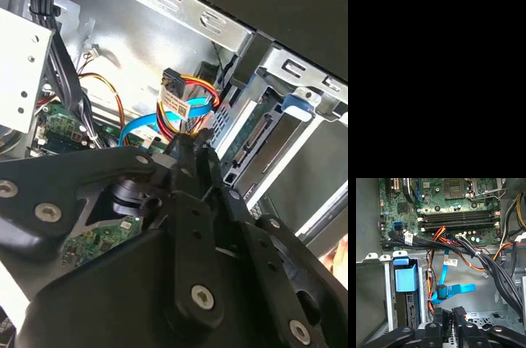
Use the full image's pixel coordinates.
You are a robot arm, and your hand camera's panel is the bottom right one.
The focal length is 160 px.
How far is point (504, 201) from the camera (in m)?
0.332
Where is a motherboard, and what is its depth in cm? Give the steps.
Location: (447, 196)
Endpoints: (380, 201), (498, 201)
Apparent size = 498 − 380 = 118 px
Real size ≈ 24.3 cm
Distance = focal length × real size / apparent size = 160 × 24.3 / 118 = 32.9 cm
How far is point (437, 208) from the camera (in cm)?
32.7
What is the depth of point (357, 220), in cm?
23.8
